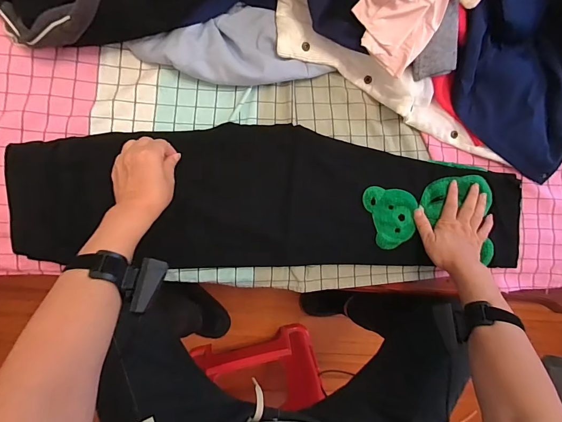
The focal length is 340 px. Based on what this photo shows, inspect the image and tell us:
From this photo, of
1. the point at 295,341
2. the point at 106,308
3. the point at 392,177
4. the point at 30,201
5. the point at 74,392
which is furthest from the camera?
the point at 295,341

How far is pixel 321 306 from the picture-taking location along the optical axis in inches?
40.64

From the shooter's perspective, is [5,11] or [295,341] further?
[295,341]

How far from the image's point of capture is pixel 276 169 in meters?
0.58

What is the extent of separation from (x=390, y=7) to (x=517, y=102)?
0.986 ft

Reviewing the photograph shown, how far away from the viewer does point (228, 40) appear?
56.3 centimetres

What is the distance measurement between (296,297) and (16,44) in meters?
0.94

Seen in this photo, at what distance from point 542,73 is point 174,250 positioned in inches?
29.03

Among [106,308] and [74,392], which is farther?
[106,308]

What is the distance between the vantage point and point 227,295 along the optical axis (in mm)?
1069

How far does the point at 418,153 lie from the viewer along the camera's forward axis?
630mm

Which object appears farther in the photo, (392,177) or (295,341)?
(295,341)

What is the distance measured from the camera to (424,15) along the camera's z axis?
1.698 feet

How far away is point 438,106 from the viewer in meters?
0.61

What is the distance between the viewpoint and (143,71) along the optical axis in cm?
57.7

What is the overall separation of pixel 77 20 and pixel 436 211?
0.63 metres

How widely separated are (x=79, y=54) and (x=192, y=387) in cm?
56.4

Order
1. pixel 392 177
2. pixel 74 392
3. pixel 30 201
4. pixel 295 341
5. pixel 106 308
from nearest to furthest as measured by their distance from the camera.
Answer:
1. pixel 74 392
2. pixel 106 308
3. pixel 30 201
4. pixel 392 177
5. pixel 295 341

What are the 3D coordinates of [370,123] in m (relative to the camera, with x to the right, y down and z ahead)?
(0.164, -0.158, 0.621)

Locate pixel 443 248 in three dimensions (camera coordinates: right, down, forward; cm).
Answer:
(27.3, 6.3, 56.8)

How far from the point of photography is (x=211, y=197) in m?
0.57

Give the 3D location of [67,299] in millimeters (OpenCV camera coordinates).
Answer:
(-220, 91, 366)

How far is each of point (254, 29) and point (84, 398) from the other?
0.56m
